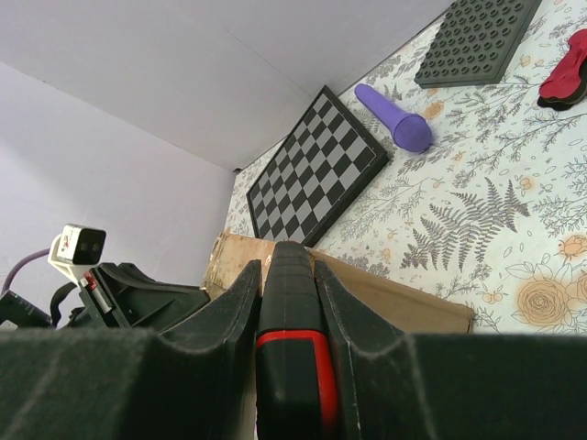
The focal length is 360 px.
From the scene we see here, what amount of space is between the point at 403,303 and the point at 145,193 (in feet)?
2.632

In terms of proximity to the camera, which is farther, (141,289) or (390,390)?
(141,289)

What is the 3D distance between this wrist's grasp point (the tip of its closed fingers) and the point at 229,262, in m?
0.200

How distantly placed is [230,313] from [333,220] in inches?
19.93

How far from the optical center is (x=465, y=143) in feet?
1.455

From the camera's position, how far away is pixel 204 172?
3.450 feet

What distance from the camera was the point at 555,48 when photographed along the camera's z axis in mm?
392

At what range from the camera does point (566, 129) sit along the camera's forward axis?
0.351m

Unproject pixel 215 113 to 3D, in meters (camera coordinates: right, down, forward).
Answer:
(-0.191, -0.272, 0.883)

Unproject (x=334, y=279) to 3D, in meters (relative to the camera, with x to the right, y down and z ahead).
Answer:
(0.014, 0.019, 0.124)

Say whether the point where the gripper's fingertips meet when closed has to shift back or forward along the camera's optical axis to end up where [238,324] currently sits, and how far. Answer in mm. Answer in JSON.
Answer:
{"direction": "back", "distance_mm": 65}

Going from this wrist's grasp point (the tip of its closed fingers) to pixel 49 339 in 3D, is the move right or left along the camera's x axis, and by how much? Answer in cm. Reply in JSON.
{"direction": "left", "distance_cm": 2.2}

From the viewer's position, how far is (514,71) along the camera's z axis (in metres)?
0.423

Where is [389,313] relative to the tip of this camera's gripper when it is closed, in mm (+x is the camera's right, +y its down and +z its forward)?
(76, 50, 131)

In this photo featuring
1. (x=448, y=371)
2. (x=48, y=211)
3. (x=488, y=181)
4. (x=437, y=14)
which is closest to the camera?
(x=448, y=371)

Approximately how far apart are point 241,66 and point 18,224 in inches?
22.18

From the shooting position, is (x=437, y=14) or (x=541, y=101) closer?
(x=541, y=101)

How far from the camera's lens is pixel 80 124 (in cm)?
86.9

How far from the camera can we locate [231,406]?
0.070m

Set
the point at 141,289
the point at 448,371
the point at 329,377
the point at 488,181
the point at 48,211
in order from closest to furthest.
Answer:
the point at 448,371, the point at 329,377, the point at 141,289, the point at 488,181, the point at 48,211

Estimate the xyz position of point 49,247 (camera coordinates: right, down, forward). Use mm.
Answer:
(-518, 49, 755)

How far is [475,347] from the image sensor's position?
1.29 inches

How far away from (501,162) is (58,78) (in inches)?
36.81

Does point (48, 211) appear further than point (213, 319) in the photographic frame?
Yes

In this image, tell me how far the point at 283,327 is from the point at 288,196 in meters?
0.631

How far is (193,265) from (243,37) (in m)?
0.558

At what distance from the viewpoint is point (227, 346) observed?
0.221ft
